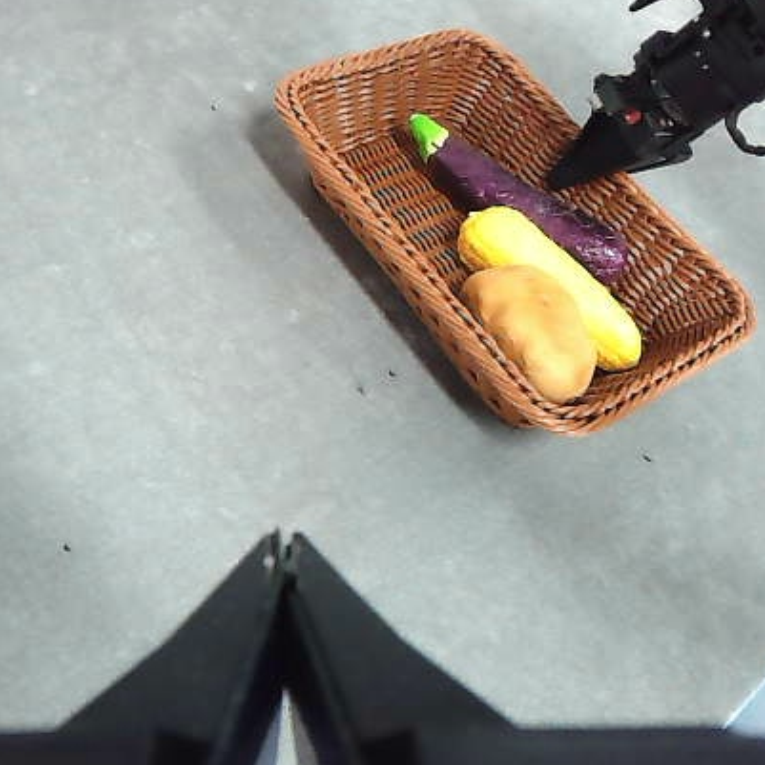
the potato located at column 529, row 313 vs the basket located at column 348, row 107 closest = The potato.
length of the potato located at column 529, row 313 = 8.6 cm.
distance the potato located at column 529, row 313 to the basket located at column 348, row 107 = 20.4 cm.
